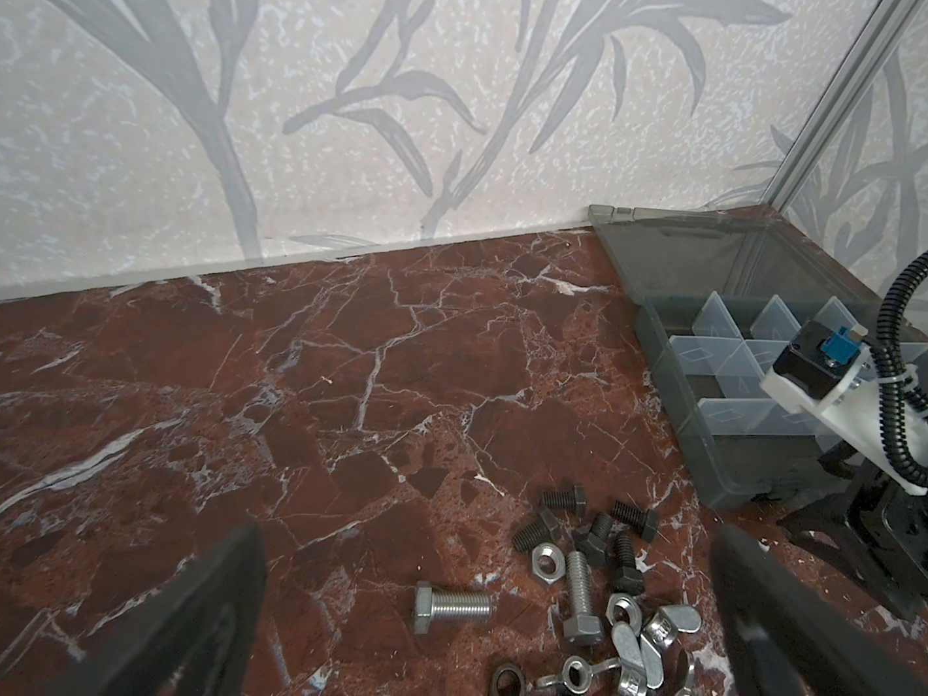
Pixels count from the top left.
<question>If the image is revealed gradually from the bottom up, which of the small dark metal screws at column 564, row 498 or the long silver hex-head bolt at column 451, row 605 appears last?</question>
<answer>the small dark metal screws</answer>
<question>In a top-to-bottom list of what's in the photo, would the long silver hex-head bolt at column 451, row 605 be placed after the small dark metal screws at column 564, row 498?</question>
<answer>yes</answer>
